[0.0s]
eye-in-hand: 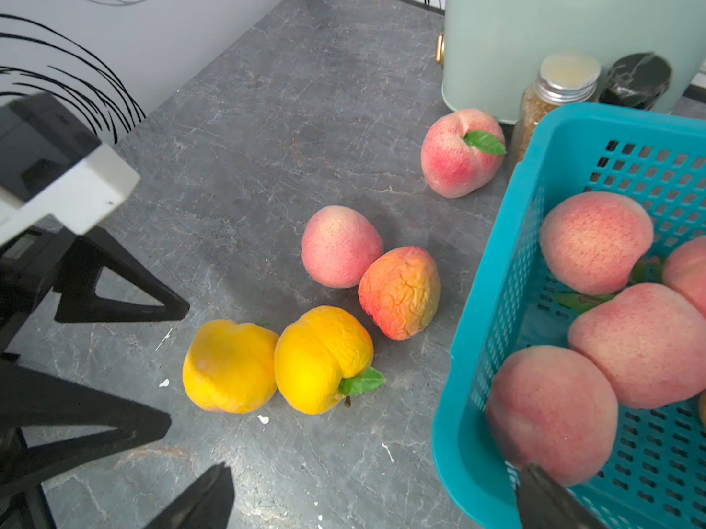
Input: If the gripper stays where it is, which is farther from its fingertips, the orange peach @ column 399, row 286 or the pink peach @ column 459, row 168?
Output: the pink peach
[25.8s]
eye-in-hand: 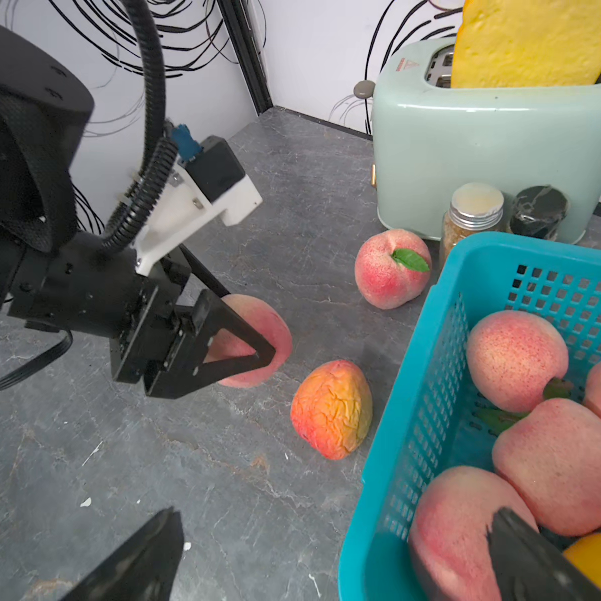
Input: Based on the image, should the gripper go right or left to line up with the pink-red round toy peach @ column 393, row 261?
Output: right
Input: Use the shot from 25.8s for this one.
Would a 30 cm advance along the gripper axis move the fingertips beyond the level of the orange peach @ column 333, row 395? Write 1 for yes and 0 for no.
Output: 1
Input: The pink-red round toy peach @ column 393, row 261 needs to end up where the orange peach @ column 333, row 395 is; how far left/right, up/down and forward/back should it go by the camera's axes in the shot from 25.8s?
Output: 6 cm left, 10 cm down and 6 cm back
